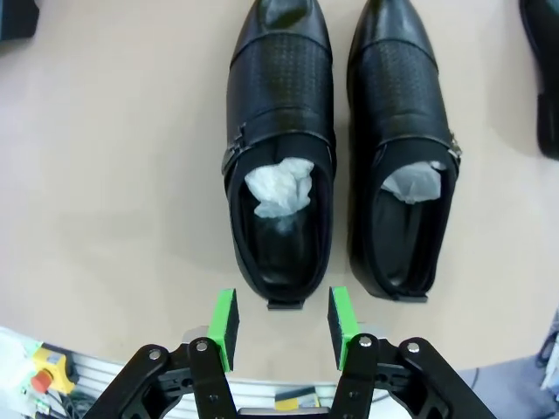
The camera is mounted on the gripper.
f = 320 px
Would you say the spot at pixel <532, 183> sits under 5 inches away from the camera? no
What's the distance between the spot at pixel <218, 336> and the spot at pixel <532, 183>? 14.9 inches
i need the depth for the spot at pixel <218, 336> 4.1 inches
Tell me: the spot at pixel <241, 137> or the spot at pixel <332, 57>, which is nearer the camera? the spot at pixel <241, 137>
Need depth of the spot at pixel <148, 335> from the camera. 12.8 inches
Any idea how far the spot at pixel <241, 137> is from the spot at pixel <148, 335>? 10.0 inches
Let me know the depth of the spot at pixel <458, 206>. 11.6 inches
